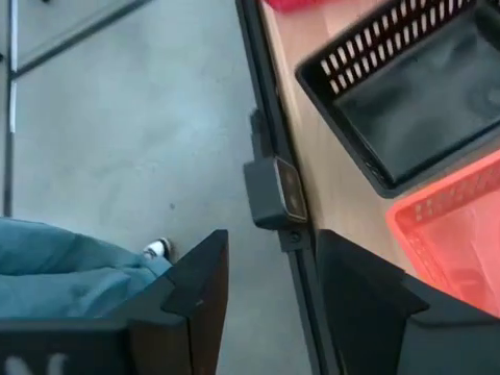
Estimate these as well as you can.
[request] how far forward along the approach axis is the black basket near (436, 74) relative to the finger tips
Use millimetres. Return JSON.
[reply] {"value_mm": 167}
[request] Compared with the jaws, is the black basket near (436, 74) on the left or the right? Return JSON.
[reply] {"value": "right"}
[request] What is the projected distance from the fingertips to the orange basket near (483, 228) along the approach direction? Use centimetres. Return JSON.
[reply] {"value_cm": 10.0}
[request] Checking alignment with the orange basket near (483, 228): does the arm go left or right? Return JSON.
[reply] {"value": "right"}
